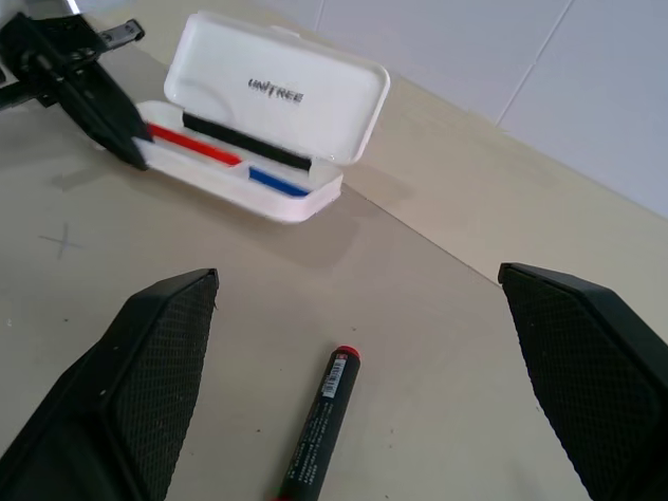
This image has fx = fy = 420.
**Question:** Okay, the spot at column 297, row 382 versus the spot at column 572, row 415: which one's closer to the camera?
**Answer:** spot at column 572, row 415

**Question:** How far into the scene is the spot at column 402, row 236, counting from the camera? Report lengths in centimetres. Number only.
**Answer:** 37.8

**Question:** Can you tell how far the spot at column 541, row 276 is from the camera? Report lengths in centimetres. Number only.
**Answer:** 8.6

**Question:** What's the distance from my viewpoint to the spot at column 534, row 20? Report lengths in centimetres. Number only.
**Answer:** 52.6

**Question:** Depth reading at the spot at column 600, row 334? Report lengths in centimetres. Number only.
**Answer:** 6.7

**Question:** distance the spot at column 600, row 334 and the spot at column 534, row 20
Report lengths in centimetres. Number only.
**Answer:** 59.0

